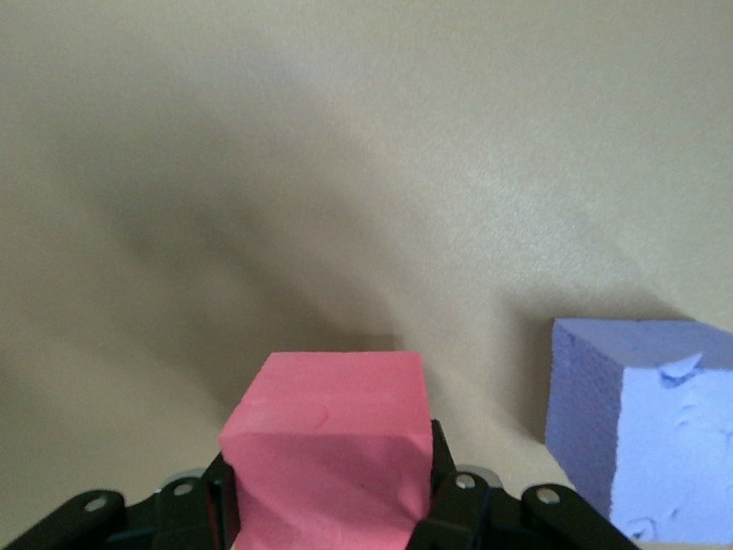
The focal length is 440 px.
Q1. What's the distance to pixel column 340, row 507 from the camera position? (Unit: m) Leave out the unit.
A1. 0.123

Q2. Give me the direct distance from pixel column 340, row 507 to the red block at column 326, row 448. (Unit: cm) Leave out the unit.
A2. 1.8

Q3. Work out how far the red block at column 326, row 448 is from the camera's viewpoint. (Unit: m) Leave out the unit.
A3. 0.120

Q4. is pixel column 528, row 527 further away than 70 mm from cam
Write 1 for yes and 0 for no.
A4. 1

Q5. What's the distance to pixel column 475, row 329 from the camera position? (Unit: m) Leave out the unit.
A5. 0.193

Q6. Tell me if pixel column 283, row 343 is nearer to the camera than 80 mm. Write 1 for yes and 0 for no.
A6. 0

